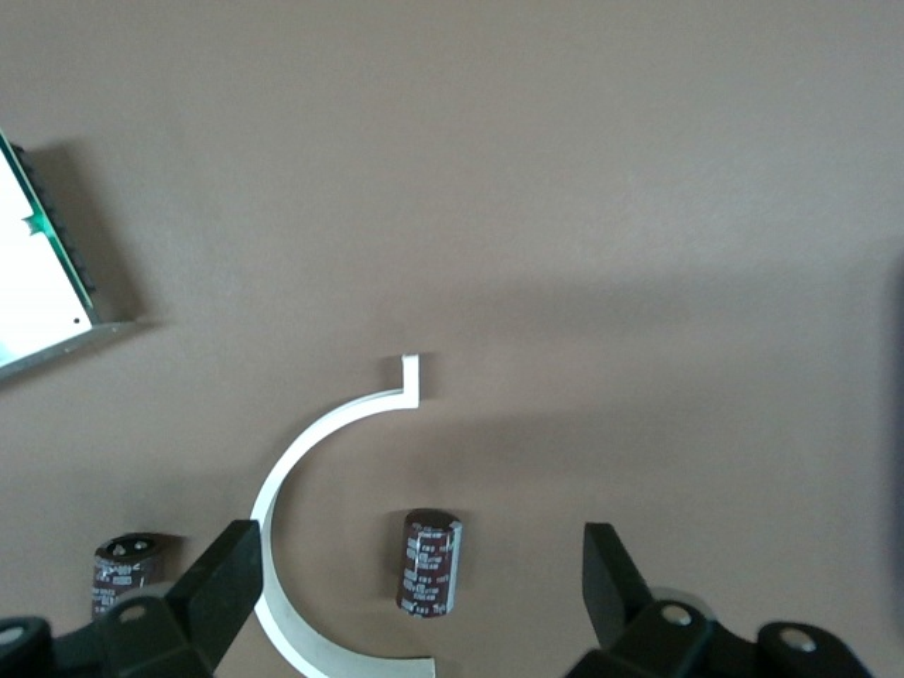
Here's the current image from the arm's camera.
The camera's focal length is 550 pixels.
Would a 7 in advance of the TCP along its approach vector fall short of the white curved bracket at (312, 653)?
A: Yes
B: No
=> B
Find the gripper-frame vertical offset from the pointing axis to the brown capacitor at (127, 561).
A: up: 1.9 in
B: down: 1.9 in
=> B
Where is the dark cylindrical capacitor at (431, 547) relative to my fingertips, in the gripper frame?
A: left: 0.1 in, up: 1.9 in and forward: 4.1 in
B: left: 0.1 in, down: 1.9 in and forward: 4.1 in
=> B
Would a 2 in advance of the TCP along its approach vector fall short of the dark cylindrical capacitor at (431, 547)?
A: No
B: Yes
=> B
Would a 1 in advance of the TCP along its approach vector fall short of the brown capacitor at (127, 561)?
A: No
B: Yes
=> B
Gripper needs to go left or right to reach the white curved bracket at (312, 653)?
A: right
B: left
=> B
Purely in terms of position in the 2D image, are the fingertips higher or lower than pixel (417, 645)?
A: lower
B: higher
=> B
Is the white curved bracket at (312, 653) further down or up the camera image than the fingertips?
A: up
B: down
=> B
